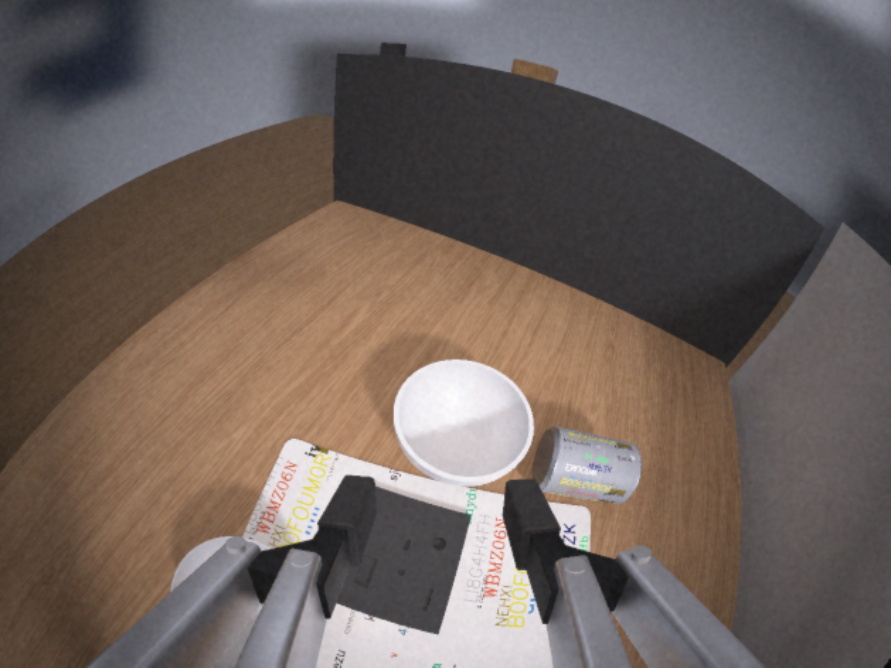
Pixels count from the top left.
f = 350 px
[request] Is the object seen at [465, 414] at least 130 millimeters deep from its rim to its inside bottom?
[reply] no
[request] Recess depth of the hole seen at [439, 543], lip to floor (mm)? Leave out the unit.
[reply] 6
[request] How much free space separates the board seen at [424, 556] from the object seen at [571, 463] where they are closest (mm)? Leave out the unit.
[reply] 75
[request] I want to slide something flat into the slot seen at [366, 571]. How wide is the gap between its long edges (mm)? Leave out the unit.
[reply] 14
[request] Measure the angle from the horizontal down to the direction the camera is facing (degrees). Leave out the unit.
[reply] 45
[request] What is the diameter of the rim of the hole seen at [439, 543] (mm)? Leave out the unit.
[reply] 14
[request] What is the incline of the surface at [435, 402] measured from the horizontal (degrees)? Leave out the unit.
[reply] 45
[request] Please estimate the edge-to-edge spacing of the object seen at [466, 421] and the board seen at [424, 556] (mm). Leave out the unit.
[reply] 29
